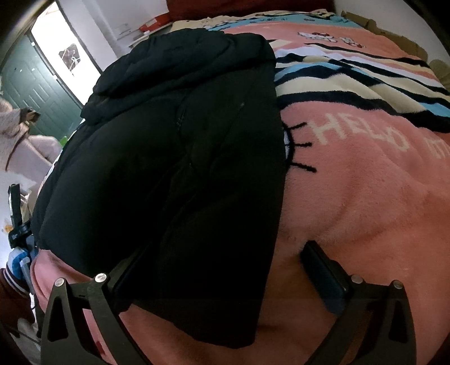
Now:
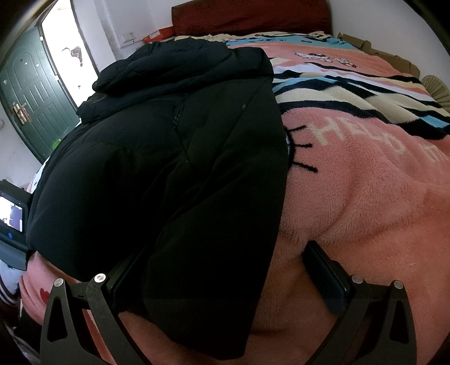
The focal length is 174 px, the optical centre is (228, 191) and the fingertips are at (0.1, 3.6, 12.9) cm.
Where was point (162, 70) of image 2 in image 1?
[160, 70]
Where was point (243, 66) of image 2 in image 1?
[241, 56]
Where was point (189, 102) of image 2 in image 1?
[190, 101]
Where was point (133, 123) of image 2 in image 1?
[138, 127]
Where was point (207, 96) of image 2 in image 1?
[207, 94]
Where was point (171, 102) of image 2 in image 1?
[172, 102]
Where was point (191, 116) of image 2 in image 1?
[191, 116]
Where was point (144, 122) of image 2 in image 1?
[148, 126]
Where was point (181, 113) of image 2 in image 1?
[184, 115]
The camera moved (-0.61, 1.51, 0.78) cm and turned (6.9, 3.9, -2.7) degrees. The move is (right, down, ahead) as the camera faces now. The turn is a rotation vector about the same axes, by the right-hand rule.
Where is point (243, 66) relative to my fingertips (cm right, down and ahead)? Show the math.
Same point in image 1: (241, 56)
Lens distortion: too large to triangulate
Estimated depth ≈ 20.3 cm
Right of the camera ≈ 2.1 cm
Down from the camera ≈ -18.2 cm
Offset = (right, down, depth) - fingertips = (2.1, -18.2, 20.3) - (0.1, 3.6, 12.9) = (2.0, -21.8, 7.4) cm
Between the fingers? no
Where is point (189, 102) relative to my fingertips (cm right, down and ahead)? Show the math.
Same point in image 1: (190, 101)
Lens distortion: noticeable, but triangulation still works here
Without the rotation = (190, 101) rotated by (-6.9, -3.9, 2.7) degrees = (183, 123)
Disparity in y = 123 - 102 = 21 px
Pixels from centre = 123 - 191 = -68 px
Depth = (focal length * move down - pixels from centre * move ahead) / disparity = (174 * 1.51 - (-68) * 0.78) / 21 = (262.74 - (-53.04)) / 21 = 315.78 / 21 = 15.0 cm
Right of the camera ≈ -3.8 cm
Down from the camera ≈ -8.6 cm
Offset = (right, down, depth) - fingertips = (-3.8, -8.6, 15.0) - (0.1, 3.6, 12.9) = (-3.9, -12.2, 2.1) cm
Between the fingers? no
